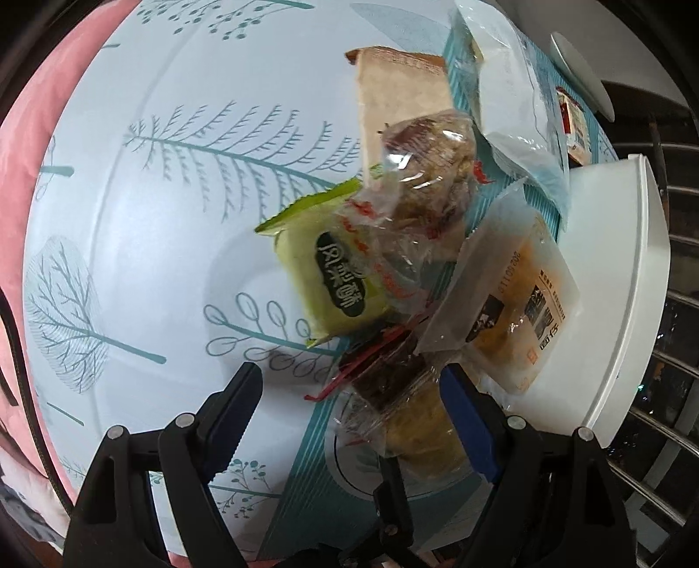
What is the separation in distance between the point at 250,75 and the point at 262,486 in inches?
11.12

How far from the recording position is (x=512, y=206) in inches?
5.14

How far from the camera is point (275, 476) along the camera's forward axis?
6.46 inches

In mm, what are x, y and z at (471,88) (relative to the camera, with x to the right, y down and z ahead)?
(91, -154, 138)

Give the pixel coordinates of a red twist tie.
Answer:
(336, 381)

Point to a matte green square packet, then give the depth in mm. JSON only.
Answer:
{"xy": [332, 280], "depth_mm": 126}

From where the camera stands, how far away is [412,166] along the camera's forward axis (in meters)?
0.117

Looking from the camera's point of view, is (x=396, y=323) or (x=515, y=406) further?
(x=515, y=406)

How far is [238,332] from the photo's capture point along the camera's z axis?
13.9 cm

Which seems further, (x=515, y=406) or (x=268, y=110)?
(x=515, y=406)

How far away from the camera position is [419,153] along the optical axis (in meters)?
0.116

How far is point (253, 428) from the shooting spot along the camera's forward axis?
0.152 meters

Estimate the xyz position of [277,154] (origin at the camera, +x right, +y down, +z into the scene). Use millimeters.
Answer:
(-38, -75, 125)

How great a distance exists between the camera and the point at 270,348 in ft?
0.475

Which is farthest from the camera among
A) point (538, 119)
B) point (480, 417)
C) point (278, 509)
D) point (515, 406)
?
point (515, 406)

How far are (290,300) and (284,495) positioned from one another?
0.537 ft

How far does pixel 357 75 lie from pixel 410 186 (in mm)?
85

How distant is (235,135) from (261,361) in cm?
12.8

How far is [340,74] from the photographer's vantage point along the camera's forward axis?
0.121m
